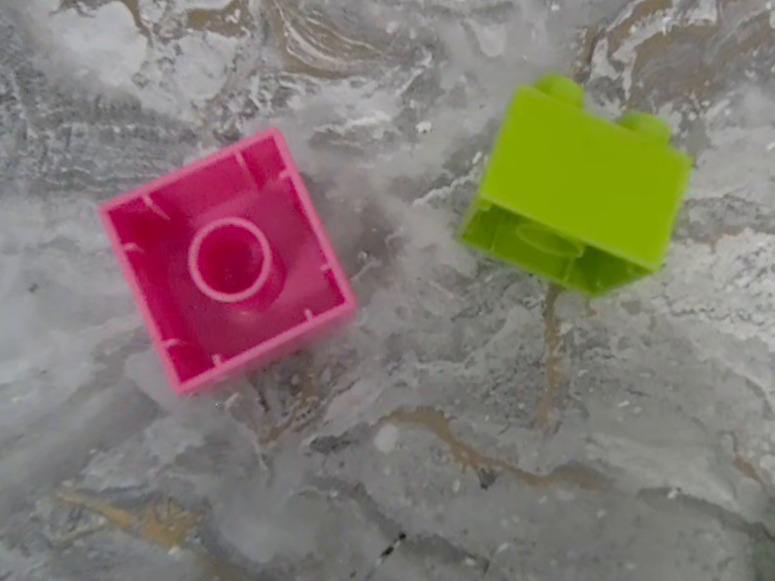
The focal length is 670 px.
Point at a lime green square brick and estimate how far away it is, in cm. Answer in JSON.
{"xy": [580, 197], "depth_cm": 10.7}
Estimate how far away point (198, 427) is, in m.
0.13
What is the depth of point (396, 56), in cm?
13.9
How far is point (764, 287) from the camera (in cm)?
14.2
